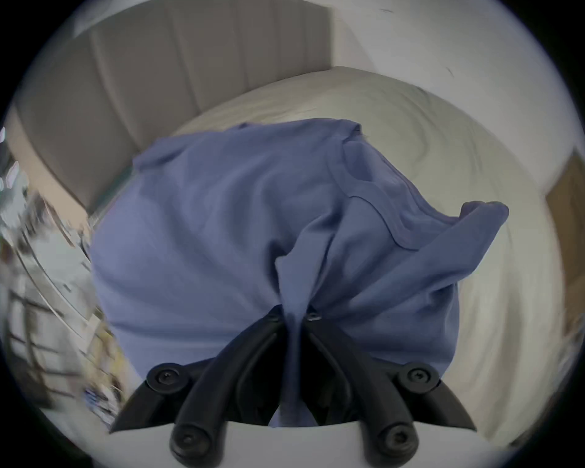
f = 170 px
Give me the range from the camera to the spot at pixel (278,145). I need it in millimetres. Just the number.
185
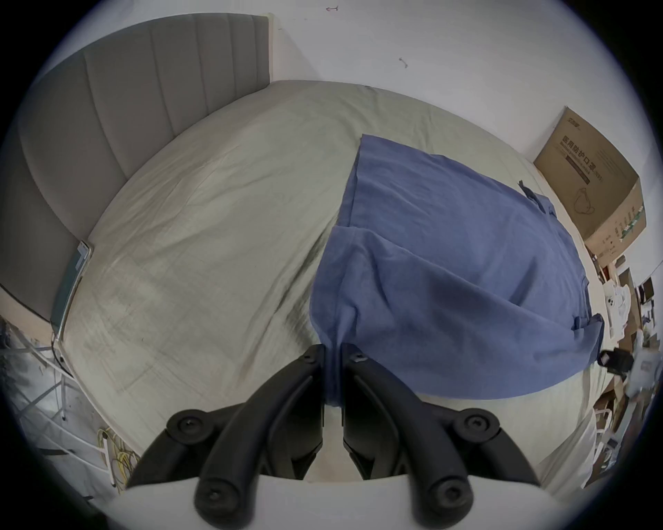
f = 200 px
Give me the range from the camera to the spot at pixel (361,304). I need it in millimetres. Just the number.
142
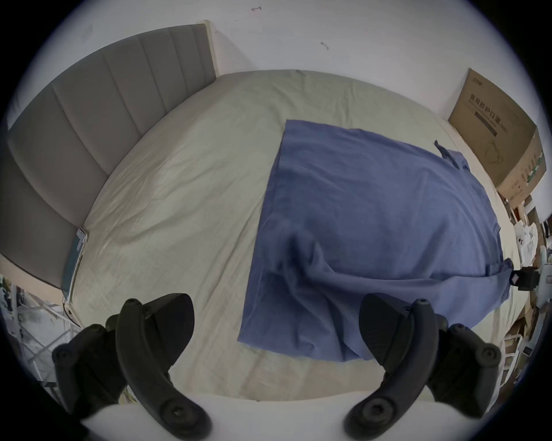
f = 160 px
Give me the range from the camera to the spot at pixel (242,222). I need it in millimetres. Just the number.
189
